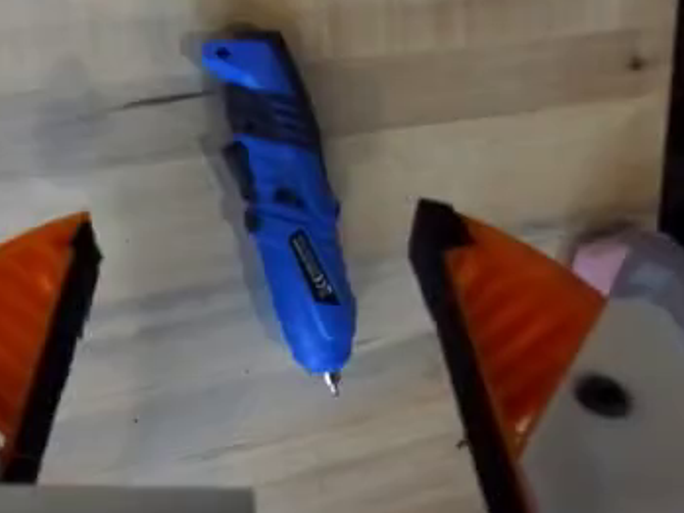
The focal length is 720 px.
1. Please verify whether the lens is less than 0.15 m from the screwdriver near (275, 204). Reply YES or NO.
NO
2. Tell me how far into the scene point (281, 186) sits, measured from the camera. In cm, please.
38.0 cm
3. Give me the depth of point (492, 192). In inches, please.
18.9 in
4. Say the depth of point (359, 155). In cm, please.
43.4 cm
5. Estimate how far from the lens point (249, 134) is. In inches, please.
14.6 in
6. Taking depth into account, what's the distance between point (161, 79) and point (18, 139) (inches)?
3.2 in
